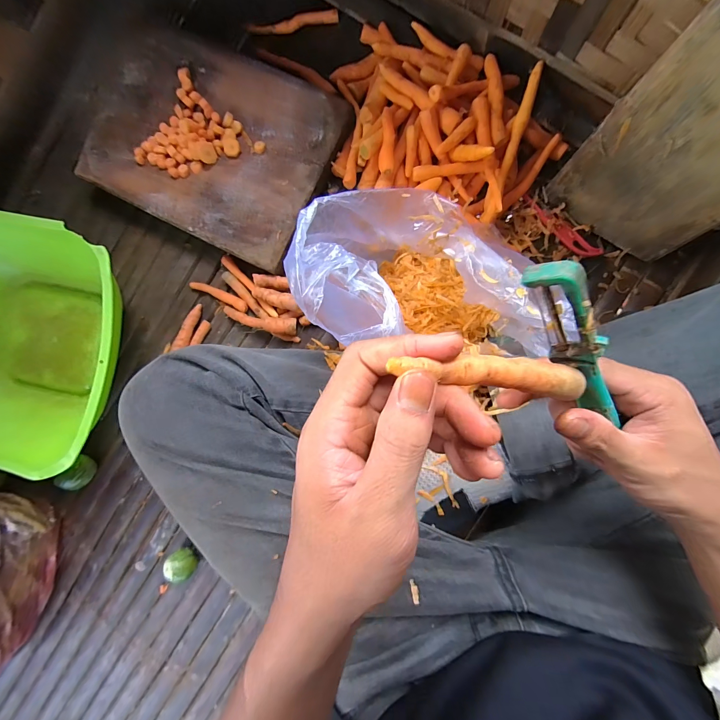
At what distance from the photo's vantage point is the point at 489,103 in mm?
366

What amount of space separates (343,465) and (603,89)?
483 millimetres

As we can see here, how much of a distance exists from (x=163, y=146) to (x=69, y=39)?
182 millimetres

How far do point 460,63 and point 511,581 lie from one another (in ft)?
1.736

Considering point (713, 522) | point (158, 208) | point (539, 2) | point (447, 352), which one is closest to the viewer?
point (447, 352)

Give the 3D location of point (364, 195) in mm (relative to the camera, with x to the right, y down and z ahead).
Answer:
(3, -117, 228)

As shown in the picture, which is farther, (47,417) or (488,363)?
(47,417)

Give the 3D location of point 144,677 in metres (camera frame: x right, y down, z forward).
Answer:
(-0.302, 0.444, 0.457)

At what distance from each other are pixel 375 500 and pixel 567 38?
19.11 inches

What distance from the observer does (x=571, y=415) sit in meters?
0.174

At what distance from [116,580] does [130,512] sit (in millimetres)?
98

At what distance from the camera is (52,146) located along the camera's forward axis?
0.447 m

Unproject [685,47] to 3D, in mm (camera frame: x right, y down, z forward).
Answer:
(248, -237, 242)

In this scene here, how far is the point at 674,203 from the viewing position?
322 mm

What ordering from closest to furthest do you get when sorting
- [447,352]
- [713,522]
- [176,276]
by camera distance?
[447,352]
[713,522]
[176,276]

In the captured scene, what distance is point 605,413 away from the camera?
19.3 centimetres

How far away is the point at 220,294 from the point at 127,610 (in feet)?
1.519

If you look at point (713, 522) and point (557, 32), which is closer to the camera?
point (713, 522)

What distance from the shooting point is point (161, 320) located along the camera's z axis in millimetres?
445

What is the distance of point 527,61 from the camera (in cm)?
36.0

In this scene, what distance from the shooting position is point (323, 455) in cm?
13.0

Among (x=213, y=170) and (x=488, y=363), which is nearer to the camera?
(x=488, y=363)

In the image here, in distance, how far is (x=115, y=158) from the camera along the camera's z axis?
1.346 feet
